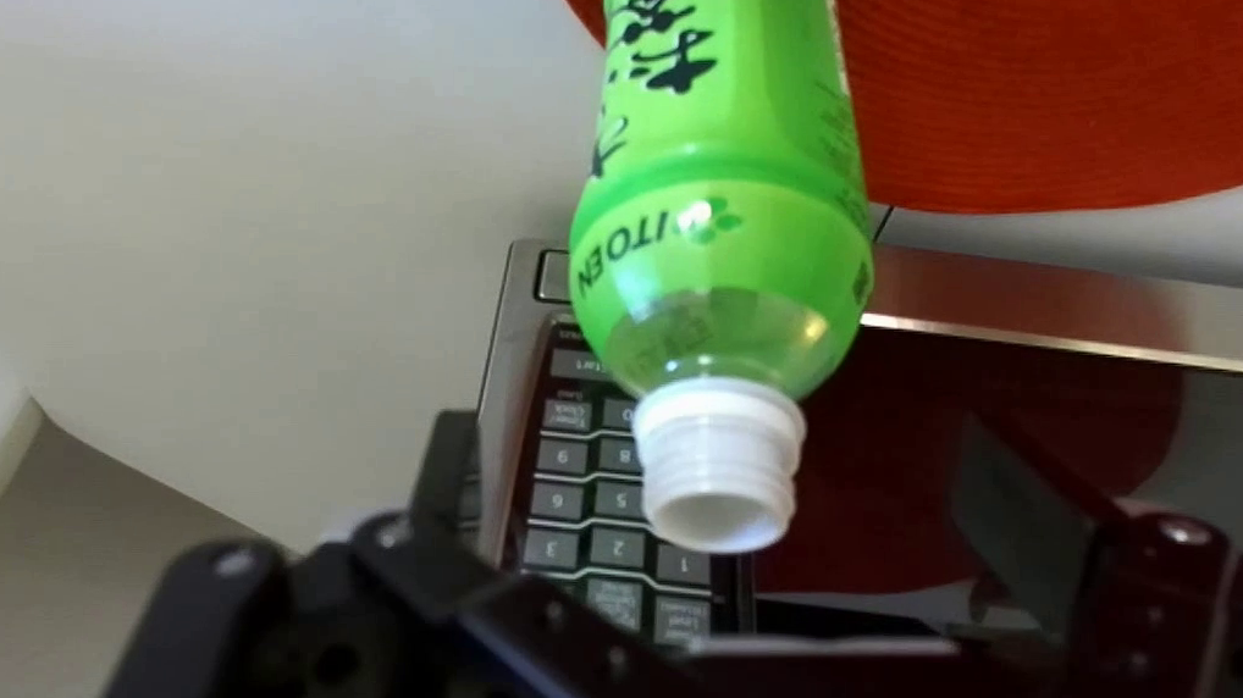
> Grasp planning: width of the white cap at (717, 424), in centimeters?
3
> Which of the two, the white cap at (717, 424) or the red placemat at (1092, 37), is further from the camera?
red placemat
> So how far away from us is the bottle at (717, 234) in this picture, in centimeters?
17
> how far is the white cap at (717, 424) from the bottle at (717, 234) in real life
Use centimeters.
4
